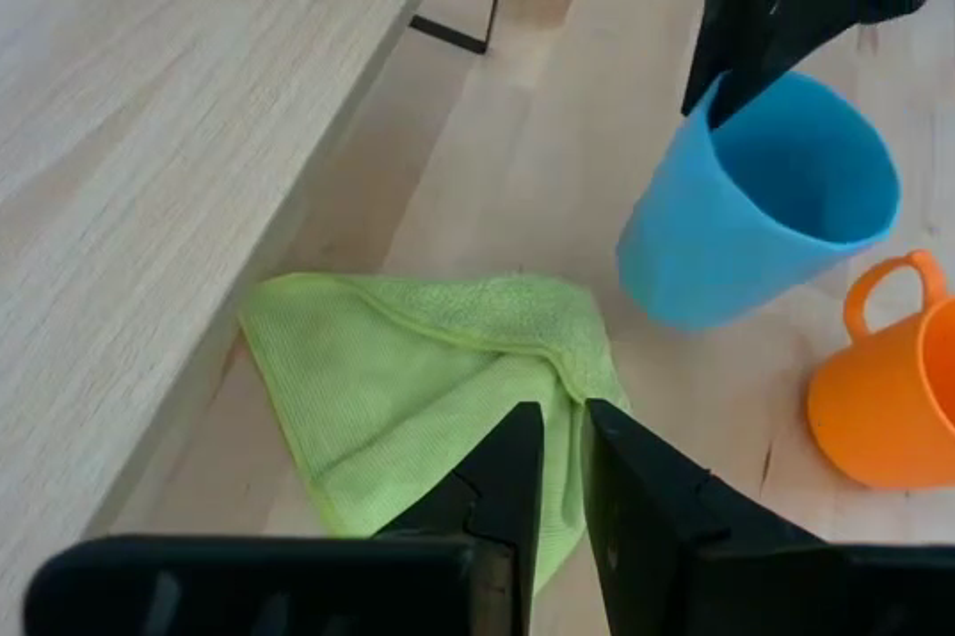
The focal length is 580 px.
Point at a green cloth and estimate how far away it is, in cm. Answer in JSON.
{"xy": [401, 361], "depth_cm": 28.8}
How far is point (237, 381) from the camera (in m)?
0.273
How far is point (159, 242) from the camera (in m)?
0.149
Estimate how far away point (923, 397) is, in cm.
24.9
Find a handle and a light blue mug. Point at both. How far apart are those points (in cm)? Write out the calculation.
Handle: pixel (918, 258), depth ≈ 29.1 cm
Light blue mug: pixel (772, 198), depth ≈ 27.0 cm
Gap in the image plane ≈ 8.9 cm
Depth gap = 29.1 - 27.0 = 2.1 cm
Distance = √(gap in the image plane² + depth gap²) = √(8.9² + 2.1²) = 9.1 cm
